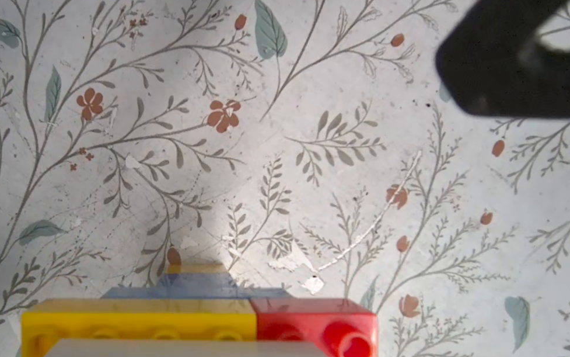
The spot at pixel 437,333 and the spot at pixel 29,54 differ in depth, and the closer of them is the spot at pixel 29,54.
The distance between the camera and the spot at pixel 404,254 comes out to 24.0 cm.
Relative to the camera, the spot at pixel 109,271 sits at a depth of 20.1 cm.
